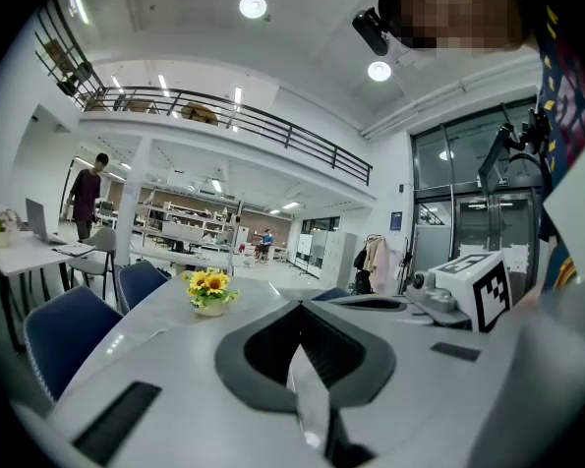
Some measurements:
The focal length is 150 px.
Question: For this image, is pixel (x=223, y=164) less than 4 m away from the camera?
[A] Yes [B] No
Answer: [A] Yes

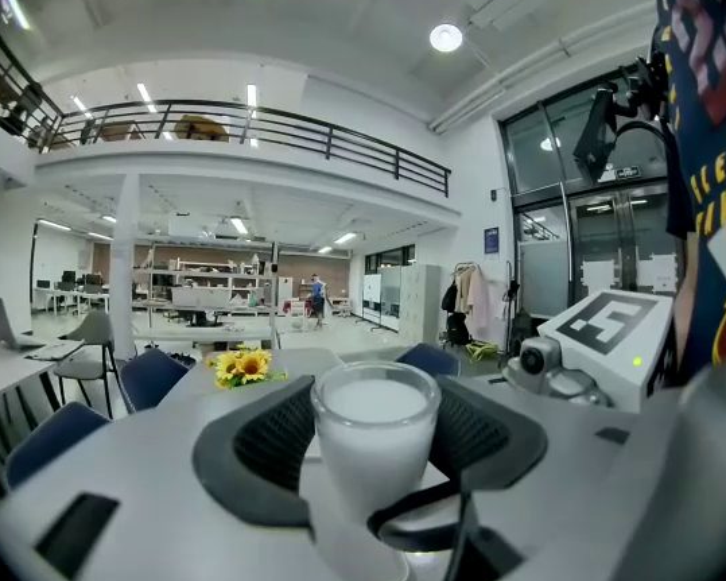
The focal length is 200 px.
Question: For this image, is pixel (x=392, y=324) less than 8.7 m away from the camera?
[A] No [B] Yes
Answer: [B] Yes

